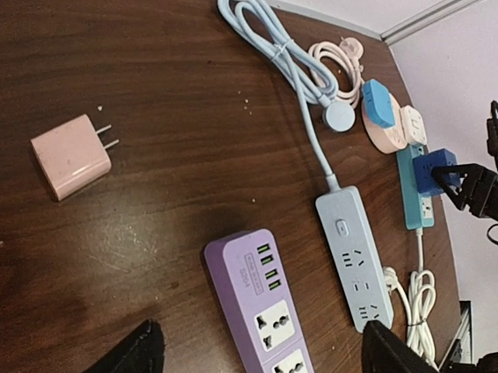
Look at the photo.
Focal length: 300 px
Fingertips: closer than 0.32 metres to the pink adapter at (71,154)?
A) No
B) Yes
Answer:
B
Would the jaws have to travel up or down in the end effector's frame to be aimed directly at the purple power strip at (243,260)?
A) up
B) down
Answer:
B
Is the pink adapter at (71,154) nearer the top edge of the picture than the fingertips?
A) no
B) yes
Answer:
B
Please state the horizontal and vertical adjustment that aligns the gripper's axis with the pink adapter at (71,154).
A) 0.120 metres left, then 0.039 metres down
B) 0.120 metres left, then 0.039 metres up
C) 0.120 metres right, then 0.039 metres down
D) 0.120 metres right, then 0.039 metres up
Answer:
B
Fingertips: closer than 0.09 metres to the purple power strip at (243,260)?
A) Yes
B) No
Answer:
B
